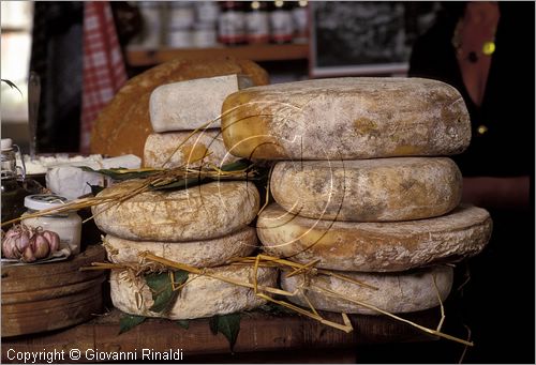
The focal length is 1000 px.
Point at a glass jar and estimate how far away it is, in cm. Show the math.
Pixel: (55, 219)
Edge pixels: (27, 196), (79, 242)
Size in the image = √((79 - 27)² + (242 - 196)²) = 69 px
True size ≈ 10.3 cm
Distance = focal length × true size / size in the image = 1000 × 10.3 / 69 = 149.3 cm
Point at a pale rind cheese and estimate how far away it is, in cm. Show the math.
Pixel: (346, 120)
Edge pixels: (222, 122), (469, 118)
Size in the image = √((469 - 222)² + (122 - 118)²) = 247 px
True size ≈ 35.2 cm
Distance = focal length × true size / size in the image = 1000 × 35.2 / 247 = 142.5 cm
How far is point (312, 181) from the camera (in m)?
1.429
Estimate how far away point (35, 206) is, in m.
1.472
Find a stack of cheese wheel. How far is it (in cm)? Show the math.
Pixel: (361, 187)
Edge pixels: (280, 85), (447, 294)
Size in the image = √((447 - 280)² + (294 - 85)²) = 268 px
True size ≈ 38.4 cm
Distance = focal length × true size / size in the image = 1000 × 38.4 / 268 = 143.3 cm
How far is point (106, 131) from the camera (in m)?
2.169
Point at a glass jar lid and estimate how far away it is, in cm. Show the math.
Pixel: (44, 201)
Edge pixels: (25, 202), (67, 200)
Size in the image = √((67 - 25)² + (202 - 200)²) = 42 px
True size ≈ 6.2 cm
Distance = focal length × true size / size in the image = 1000 × 6.2 / 42 = 147.6 cm
